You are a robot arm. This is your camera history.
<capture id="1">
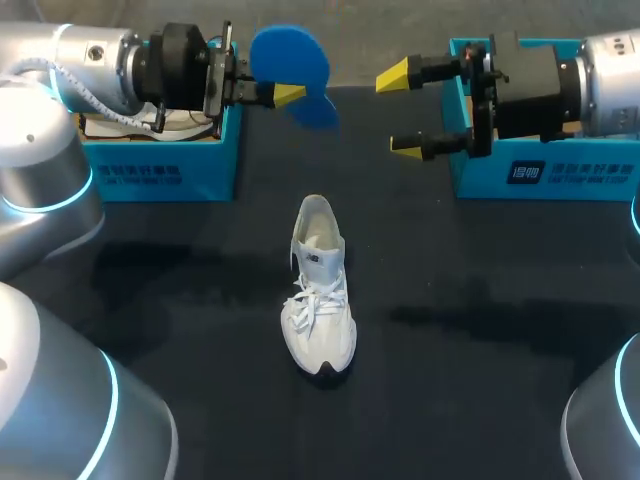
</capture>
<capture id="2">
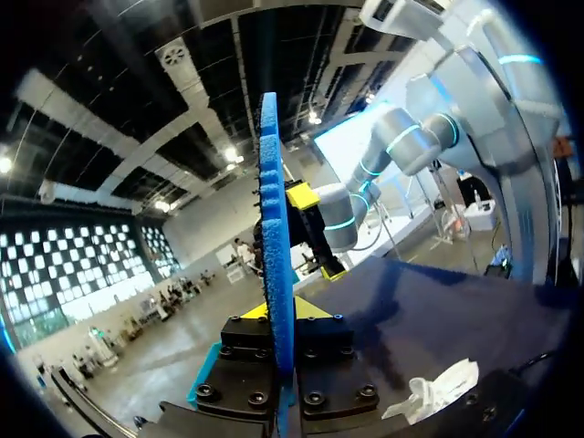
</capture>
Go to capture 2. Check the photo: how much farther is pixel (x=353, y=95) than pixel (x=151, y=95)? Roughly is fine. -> roughly 3.1 m
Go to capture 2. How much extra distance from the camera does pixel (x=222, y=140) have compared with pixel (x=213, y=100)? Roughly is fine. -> roughly 1.7 m
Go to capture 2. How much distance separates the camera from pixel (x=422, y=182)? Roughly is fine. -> roughly 2.9 m
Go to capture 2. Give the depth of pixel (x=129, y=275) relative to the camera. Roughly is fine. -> roughly 6.0 m
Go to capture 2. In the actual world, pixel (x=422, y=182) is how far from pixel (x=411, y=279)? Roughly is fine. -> roughly 3.1 m
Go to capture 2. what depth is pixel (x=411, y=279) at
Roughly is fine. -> roughly 0.6 m
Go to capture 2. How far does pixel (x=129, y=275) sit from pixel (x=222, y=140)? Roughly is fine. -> roughly 7.0 m
